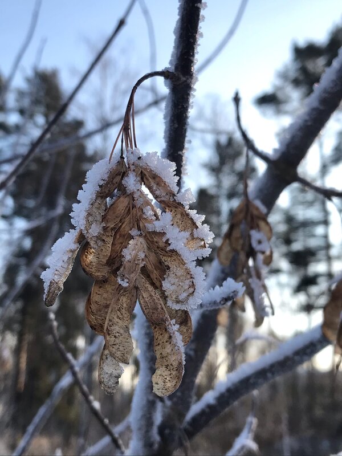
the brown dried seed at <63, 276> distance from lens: 221 millimetres
